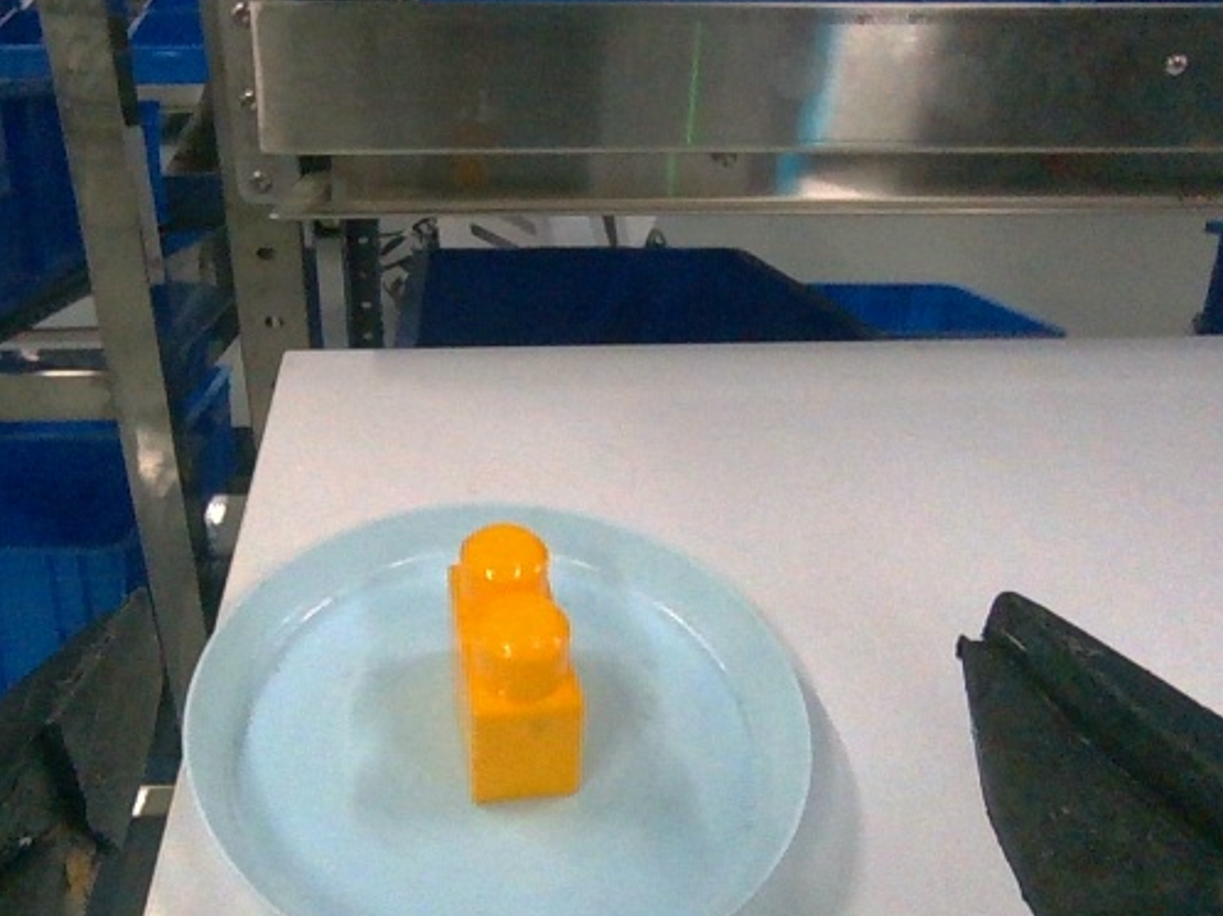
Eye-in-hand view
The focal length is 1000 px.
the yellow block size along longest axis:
77 millimetres.
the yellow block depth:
254 millimetres.
